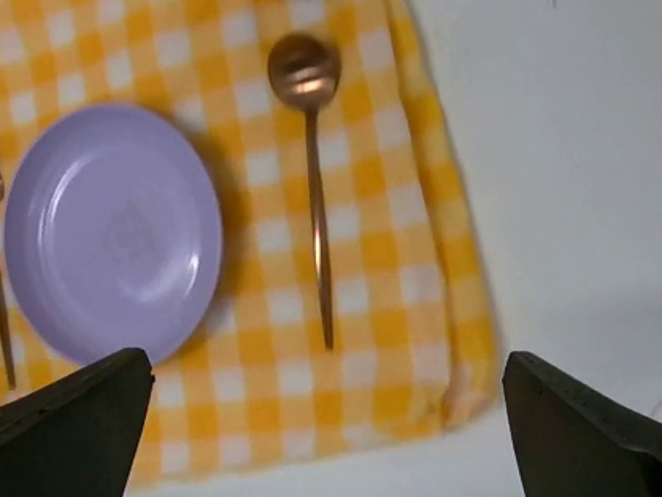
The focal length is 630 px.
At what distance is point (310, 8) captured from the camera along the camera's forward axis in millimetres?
435

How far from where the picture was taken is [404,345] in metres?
0.396

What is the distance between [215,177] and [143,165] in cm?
6.1

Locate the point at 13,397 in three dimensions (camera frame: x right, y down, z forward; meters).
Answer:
(-0.270, 0.127, 0.527)

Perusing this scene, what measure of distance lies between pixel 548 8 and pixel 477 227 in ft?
0.461

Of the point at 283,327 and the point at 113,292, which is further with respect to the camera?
the point at 113,292

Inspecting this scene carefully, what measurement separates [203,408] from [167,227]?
13.8 centimetres

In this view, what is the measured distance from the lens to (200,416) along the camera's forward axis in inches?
18.02

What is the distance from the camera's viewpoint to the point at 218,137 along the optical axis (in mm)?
462

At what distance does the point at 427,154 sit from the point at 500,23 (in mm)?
93

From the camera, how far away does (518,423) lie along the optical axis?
13.6 centimetres

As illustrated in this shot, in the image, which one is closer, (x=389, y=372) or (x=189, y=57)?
(x=389, y=372)

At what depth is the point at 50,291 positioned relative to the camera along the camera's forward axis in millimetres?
505

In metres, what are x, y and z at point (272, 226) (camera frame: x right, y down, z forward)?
(-0.041, -0.015, 0.444)

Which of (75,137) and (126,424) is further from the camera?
(75,137)

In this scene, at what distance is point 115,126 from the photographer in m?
0.478

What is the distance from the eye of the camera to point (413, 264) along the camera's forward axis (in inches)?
15.62

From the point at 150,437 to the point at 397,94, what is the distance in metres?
0.312

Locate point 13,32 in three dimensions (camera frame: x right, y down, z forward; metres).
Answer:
(-0.261, -0.177, 0.527)

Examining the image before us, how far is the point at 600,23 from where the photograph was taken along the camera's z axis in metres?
0.375

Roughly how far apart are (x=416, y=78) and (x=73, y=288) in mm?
311

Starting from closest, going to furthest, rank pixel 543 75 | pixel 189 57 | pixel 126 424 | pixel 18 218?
pixel 126 424, pixel 543 75, pixel 189 57, pixel 18 218

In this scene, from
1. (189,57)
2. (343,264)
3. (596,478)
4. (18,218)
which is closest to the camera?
(596,478)
